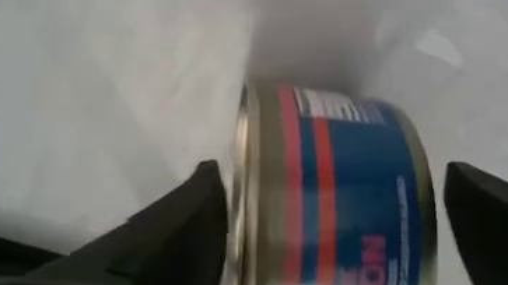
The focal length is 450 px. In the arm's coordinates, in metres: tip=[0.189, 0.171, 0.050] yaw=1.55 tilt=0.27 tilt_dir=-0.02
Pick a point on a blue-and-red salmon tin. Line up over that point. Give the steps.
Blue-and-red salmon tin: pixel (332, 239)
Spot straight below the gripper: (342, 183)
Error right in the image: about -0.004 m
Error up in the image: about 0.005 m (measured parallel to the ground, though from here the point appears below the landing spot)
Image right, in the arm's axes = (cos(yaw), sin(yaw)) = (cos(1.55), sin(1.55)) = (0.021, 1.000)
Image up, in the arm's axes = (-sin(yaw), cos(yaw)) = (-1.000, 0.021)
Move = error right * image right + error up * image up = -0.004 * (0.021, 1.000) + 0.005 * (-1.000, 0.021) = (-0.005, -0.004) m
New position = tip + move = (0.189, 0.171) + (-0.005, -0.004) = (0.184, 0.167) m
Length of the move = sqrt((-0.005)^2 + (-0.004)^2) = 0.006 m
Lined up to begin with (within 0.02 m)? 0.006 < 0.02, so yes
